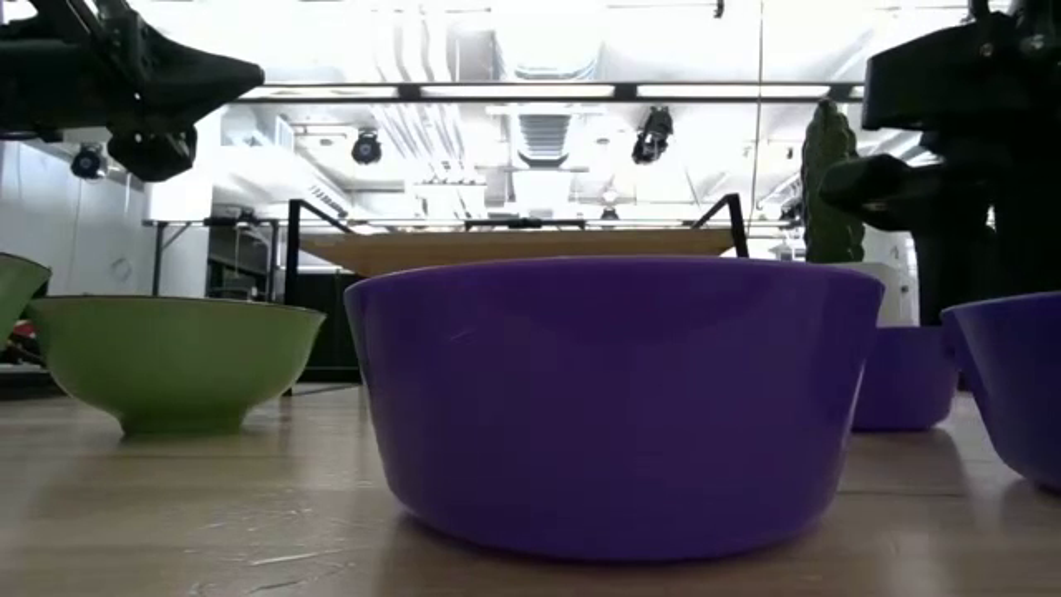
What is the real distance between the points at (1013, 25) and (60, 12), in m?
0.440
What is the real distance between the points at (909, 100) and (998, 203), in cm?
5.8
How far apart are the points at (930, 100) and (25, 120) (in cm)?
50.9
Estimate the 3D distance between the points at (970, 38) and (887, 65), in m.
0.033
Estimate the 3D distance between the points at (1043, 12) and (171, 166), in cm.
51.9
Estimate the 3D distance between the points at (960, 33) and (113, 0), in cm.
51.0
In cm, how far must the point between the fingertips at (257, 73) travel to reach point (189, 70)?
4.4
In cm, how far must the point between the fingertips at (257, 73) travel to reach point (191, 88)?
4.8
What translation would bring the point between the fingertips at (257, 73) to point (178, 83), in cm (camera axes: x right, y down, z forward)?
-3.5, 2.2, -3.7
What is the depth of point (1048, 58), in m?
0.193
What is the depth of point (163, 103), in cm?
36.9
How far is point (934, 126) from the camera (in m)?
0.256
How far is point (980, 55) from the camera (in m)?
0.200
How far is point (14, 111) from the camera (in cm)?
34.4
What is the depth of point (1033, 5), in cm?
19.3
